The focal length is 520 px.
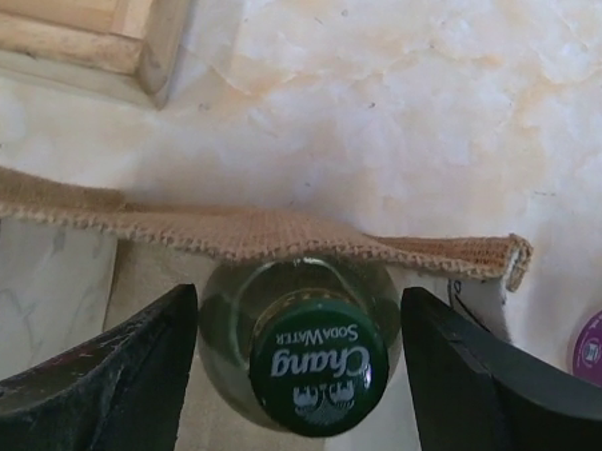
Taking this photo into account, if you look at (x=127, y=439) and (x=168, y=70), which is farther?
(x=168, y=70)

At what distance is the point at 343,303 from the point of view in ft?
0.322

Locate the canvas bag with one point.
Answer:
(220, 231)

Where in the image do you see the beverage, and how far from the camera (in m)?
(301, 364), 0.095 m

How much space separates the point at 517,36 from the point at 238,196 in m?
0.176

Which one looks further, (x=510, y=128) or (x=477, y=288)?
(x=510, y=128)

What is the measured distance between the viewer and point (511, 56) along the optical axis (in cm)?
28.2

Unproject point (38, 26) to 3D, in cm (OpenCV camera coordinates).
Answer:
(-10.6, -8.1, 21.3)

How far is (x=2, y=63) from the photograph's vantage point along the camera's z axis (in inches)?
9.36

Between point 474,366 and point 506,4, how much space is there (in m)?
0.257

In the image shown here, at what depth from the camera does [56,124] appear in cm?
26.5

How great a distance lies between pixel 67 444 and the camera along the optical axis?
7.1cm

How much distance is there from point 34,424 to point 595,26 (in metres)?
0.328

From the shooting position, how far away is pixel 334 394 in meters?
0.096

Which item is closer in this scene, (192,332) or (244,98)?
(192,332)

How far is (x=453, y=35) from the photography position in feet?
0.921

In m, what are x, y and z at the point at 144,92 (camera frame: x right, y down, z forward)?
(-0.070, -0.060, 0.238)

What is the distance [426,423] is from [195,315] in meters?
0.068

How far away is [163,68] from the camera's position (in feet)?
0.813
